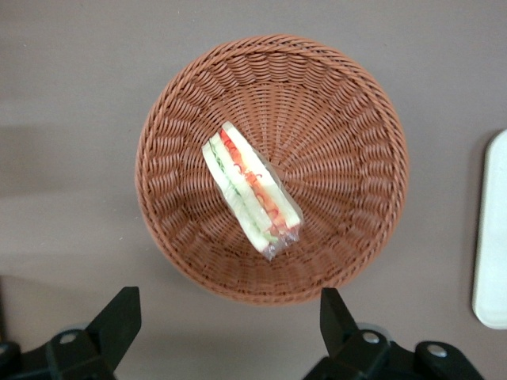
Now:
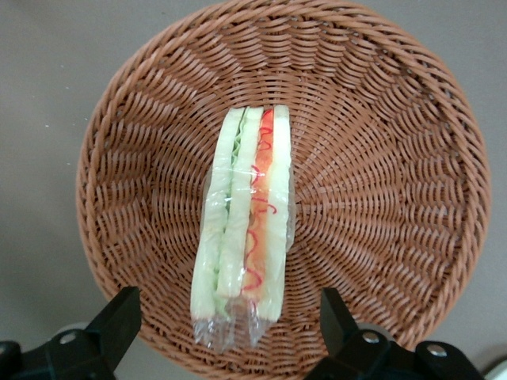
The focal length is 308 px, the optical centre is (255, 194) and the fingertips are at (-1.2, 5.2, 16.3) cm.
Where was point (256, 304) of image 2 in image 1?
[284, 222]
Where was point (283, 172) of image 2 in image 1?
[252, 154]
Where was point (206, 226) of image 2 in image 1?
[234, 209]
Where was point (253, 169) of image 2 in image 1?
[235, 165]
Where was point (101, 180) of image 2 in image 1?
[170, 238]
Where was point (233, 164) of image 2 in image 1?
[224, 172]
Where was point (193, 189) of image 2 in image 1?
[220, 205]
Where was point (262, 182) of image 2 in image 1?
[244, 167]
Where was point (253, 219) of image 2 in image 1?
[253, 188]
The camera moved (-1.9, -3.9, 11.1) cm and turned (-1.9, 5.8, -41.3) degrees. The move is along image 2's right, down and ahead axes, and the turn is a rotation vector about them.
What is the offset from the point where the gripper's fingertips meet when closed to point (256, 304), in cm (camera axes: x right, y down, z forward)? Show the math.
In image 1: (284, 222)
Lens distortion: small
Corrected for the turn = (284, 222) rotated by (1.9, -5.8, 41.3) degrees = (233, 214)
Parallax in y = 214 - 304 = -90 px
Pixels from centre = 214 - 194 = 20 px
Depth = (focal length * move down - pixels from centre * move ahead) / parallax = (308 * (-3.9) - 20 * 11.1) / (-90) = (-1201.2 - 222) / (-90) = -1423.2 / (-90) = 15.8 cm
Right of the camera = (x - centre x) * depth / focal length = (256 - 255) * 15.8 / 308 = 0.1 cm
Down from the camera = (y - centre y) * depth / focal length = (304 - 194) * 15.8 / 308 = 5.6 cm
Offset = (right, down, depth) - fingertips = (0.1, 5.6, 15.8) - (-1.2, 5.2, 16.3) = (1.3, 0.4, -0.5) cm
Would closing now pinch that exact spot? yes
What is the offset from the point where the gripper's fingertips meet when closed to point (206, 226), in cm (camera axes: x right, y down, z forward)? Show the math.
In image 1: (234, 209)
Lens distortion: small
Corrected for the turn = (234, 209) rotated by (1.9, -5.8, 41.3) degrees = (204, 171)
Parallax in y = 171 - 226 = -55 px
Pixels from centre = 171 - 194 = -23 px
Depth = (focal length * move down - pixels from centre * move ahead) / parallax = (308 * (-3.9) - (-23) * 11.1) / (-55) = (-1201.2 - (-255.3)) / (-55) = -945.9 / (-55) = 17.2 cm
Right of the camera = (x - centre x) * depth / focal length = (206 - 255) * 17.2 / 308 = -2.7 cm
Down from the camera = (y - centre y) * depth / focal length = (226 - 194) * 17.2 / 308 = 1.8 cm
Offset = (right, down, depth) - fingertips = (-2.7, 1.8, 17.2) - (-1.2, 5.2, 16.3) = (-1.5, -3.4, 0.9) cm
Would closing now pinch that exact spot? no
